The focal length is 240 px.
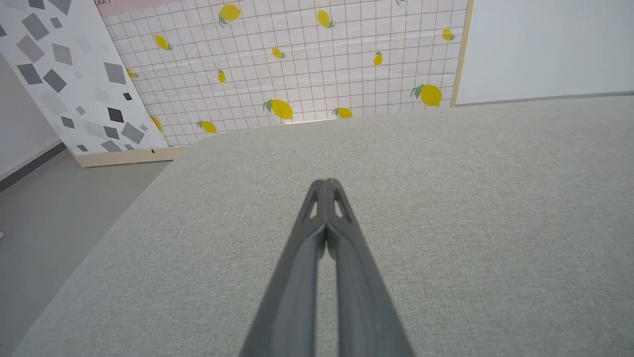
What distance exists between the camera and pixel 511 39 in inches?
36.07

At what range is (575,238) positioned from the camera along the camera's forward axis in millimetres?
201

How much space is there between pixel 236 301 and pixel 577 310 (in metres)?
0.264

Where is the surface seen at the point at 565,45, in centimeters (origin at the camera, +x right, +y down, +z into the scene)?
(101.2, -50.6, 92.4)

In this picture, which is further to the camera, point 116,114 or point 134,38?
point 116,114

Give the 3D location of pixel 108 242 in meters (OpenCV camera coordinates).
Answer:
(-0.265, 0.092, 0.296)

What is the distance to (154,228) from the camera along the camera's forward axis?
295mm

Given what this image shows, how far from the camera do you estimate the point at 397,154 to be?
0.331 meters

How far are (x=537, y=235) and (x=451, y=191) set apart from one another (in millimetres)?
81

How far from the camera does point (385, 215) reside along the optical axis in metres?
0.250

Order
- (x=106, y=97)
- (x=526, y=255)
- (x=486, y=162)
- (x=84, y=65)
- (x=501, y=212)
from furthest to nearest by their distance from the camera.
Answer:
(x=106, y=97) > (x=84, y=65) > (x=486, y=162) > (x=501, y=212) > (x=526, y=255)

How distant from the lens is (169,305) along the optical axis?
213 millimetres

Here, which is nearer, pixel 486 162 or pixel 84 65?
pixel 486 162

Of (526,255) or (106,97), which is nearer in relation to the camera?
(526,255)

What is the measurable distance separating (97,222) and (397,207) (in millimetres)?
1136

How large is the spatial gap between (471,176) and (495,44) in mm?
978

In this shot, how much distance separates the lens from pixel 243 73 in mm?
896

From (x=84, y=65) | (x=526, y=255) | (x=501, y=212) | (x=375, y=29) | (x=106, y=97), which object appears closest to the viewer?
(x=526, y=255)

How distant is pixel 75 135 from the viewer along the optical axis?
1075mm

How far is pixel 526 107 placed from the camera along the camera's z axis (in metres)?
0.419

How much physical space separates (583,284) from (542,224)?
5.7 cm

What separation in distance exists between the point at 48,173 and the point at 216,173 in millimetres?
1605

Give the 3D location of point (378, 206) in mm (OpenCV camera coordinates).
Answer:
(66, 39, 261)
